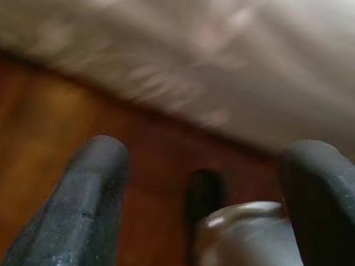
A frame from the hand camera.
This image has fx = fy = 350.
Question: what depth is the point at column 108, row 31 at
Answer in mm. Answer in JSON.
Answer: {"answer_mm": 305}

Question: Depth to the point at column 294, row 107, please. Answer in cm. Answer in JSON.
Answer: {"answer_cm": 29.9}

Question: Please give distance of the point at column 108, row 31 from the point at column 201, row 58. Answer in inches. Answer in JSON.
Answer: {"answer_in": 3.5}

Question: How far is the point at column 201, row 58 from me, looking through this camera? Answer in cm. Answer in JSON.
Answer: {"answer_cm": 28.3}

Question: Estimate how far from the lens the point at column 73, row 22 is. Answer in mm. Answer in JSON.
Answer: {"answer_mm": 309}

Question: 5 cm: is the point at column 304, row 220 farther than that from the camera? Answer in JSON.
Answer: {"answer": true}

